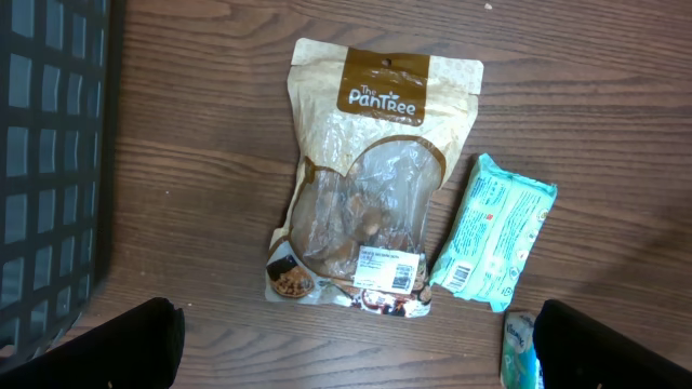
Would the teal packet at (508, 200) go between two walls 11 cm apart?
yes
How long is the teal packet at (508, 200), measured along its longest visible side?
11.8 cm
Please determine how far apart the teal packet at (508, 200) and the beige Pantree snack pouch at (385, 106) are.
12.9 cm
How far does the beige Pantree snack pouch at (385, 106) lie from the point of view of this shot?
28.0 cm
